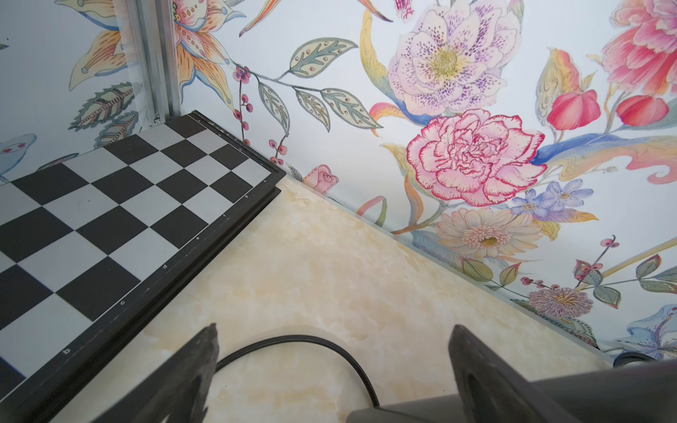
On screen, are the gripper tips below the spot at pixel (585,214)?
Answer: yes
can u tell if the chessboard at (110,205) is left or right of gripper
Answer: left
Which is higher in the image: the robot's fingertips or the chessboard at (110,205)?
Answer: the chessboard at (110,205)
